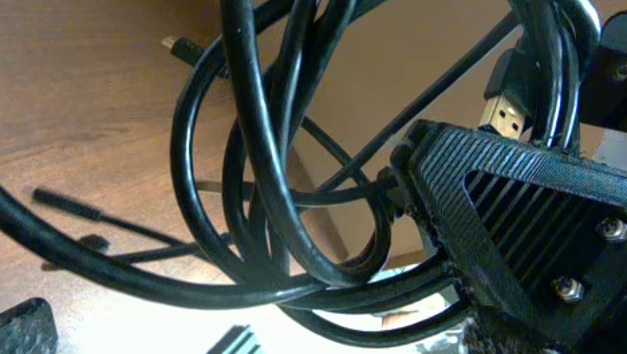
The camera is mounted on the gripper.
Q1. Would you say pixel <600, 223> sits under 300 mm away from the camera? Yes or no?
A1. Yes.

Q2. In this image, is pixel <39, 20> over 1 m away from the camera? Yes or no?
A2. No.

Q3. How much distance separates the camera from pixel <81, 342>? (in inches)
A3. ~17.2 in.

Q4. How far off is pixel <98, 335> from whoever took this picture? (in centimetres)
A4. ~45.4 cm.

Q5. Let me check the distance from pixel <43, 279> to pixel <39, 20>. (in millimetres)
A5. ~339 mm.

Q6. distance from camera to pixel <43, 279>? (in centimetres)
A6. ~42.9 cm.

